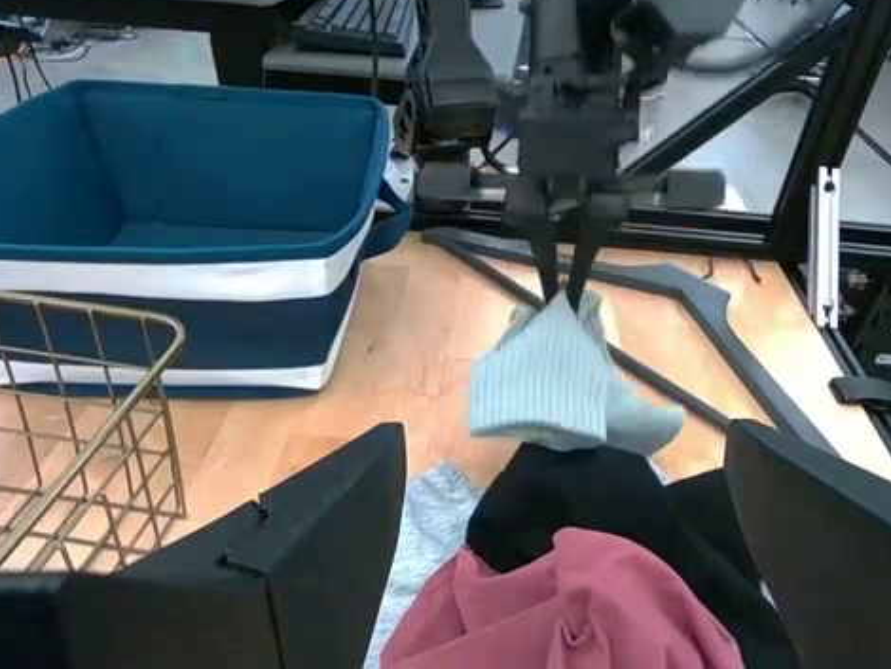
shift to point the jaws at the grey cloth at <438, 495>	2.0 inches to the left; 6.2 inches down.
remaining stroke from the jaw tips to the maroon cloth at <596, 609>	3.1 inches.
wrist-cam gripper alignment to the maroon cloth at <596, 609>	0.9 inches to the right; 4.5 inches down.
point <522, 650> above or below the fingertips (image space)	Below.
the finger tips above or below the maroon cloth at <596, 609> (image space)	Above.
